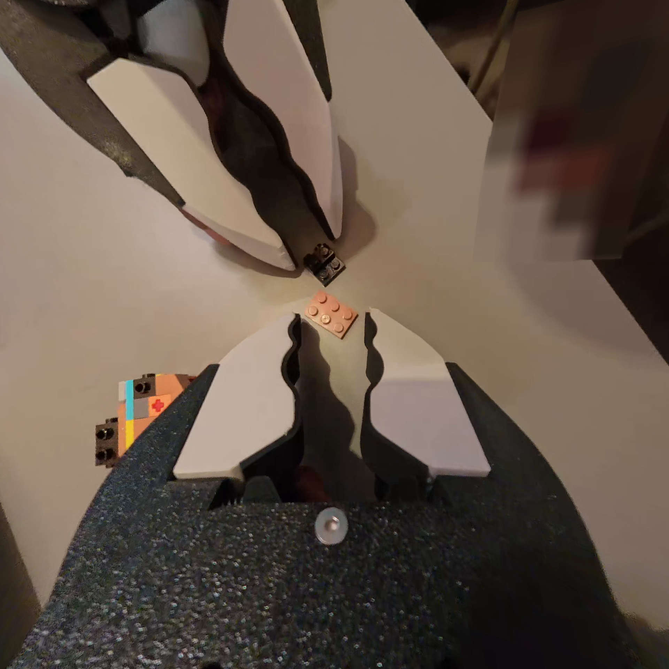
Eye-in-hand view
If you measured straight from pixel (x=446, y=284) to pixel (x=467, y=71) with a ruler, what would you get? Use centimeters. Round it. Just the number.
13
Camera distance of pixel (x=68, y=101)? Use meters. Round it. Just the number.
0.09
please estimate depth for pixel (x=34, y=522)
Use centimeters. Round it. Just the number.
14
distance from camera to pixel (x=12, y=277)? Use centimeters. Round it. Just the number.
17
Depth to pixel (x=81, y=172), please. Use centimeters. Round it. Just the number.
17
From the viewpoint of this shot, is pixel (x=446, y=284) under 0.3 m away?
Yes
